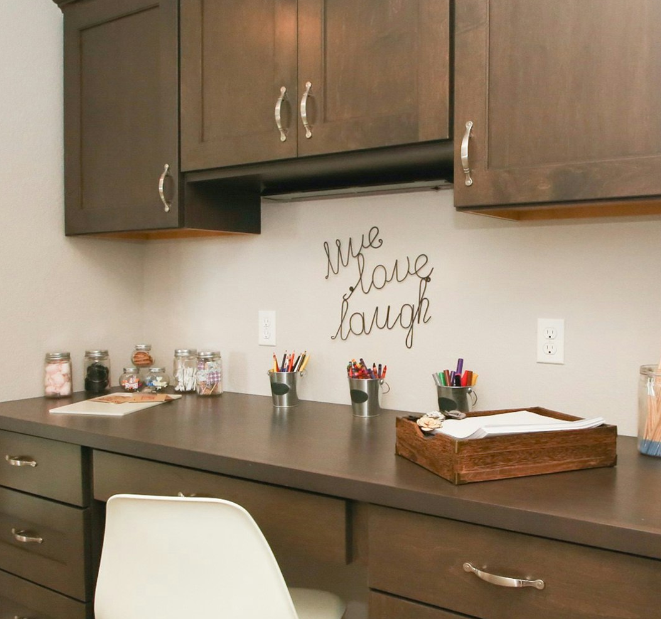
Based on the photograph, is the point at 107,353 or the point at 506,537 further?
the point at 107,353

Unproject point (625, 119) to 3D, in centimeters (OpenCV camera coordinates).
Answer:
(53, -34, 158)

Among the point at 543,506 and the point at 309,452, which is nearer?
the point at 543,506

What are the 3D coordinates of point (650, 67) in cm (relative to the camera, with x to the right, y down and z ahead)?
(56, -42, 157)

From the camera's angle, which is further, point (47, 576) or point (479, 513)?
point (47, 576)

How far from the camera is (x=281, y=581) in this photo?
1.36m

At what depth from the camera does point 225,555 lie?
1345 mm

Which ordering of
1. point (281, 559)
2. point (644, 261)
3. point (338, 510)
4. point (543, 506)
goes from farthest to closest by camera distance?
1. point (281, 559)
2. point (644, 261)
3. point (338, 510)
4. point (543, 506)

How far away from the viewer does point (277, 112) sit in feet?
6.58

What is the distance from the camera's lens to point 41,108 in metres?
2.49

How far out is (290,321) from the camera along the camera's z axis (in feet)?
7.97

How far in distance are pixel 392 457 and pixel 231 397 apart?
0.98 m

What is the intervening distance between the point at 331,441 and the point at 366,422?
261mm

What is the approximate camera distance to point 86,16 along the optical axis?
8.12 ft

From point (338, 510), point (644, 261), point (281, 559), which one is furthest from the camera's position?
point (281, 559)

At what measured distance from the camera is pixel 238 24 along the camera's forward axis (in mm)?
2115

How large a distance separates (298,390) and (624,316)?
0.91 metres

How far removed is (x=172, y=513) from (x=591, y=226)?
118 centimetres

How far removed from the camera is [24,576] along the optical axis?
2.10m

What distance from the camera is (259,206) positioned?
250cm

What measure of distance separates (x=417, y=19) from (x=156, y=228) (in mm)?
897

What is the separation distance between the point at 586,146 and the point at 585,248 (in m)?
0.39

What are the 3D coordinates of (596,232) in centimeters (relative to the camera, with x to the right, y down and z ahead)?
(60, -17, 194)
